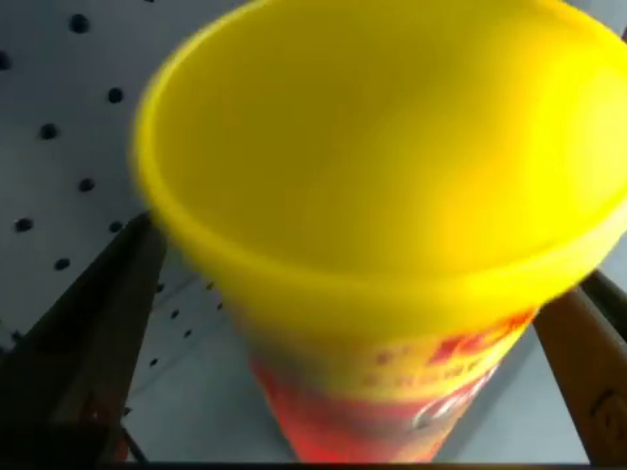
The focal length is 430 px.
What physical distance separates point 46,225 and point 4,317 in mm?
48

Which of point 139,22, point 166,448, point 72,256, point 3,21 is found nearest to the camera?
point 3,21

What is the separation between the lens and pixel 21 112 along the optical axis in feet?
0.47

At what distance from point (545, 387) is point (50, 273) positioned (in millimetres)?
255

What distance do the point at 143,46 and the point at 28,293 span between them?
0.380 feet

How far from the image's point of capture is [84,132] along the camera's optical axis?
0.534 ft

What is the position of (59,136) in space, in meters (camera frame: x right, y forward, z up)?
(-0.095, 0.157, 0.037)

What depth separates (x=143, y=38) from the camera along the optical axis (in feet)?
0.53

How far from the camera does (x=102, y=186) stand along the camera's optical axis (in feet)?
0.59

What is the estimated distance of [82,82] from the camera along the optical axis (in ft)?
0.50

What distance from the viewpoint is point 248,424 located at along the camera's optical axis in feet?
0.77

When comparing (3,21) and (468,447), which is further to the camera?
(468,447)

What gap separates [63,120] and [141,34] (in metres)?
0.04

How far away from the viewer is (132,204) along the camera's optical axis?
0.638 feet

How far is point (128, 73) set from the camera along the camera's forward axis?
0.536ft

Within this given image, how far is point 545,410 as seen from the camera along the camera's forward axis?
22.3 centimetres

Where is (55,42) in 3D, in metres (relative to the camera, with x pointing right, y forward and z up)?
(-0.086, 0.141, 0.064)

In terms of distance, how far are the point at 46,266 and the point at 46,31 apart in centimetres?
9.5

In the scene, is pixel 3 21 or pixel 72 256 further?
pixel 72 256

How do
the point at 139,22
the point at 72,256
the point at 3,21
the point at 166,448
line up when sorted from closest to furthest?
the point at 3,21, the point at 139,22, the point at 72,256, the point at 166,448

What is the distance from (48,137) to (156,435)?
0.17 metres

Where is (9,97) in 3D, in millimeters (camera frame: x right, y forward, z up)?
(-101, 140, 46)

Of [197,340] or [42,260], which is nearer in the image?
[42,260]
